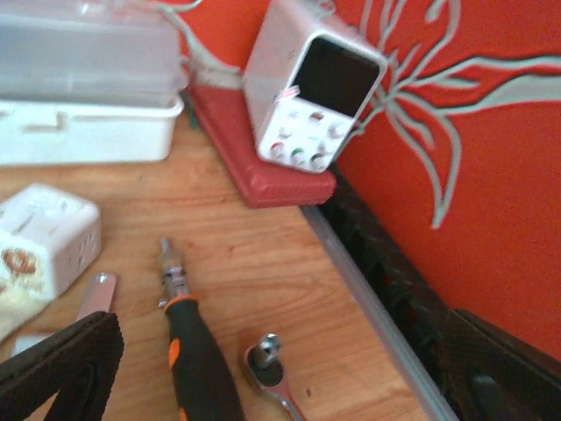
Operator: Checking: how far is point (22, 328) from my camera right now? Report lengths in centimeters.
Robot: 23.1 centimeters
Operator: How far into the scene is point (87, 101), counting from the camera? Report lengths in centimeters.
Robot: 31.7 centimeters
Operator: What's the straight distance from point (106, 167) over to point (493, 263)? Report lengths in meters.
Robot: 0.402 meters
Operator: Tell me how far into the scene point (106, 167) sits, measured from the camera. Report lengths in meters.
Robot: 0.371 meters
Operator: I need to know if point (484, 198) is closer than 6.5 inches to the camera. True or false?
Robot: false
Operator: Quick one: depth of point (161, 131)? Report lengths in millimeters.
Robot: 369 millimeters
